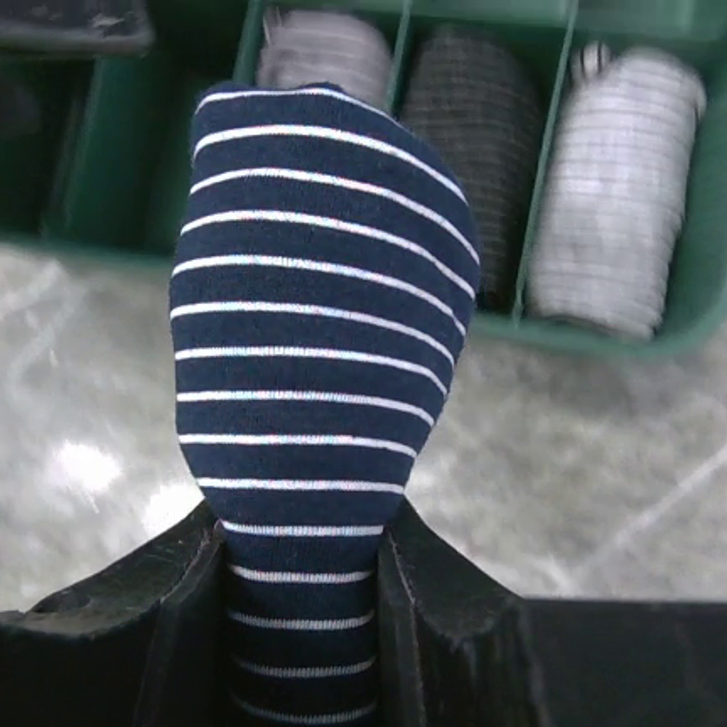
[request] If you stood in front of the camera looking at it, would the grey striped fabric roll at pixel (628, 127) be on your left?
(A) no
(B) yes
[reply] (B)
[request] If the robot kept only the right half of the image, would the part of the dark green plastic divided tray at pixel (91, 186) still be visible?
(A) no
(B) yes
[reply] (A)
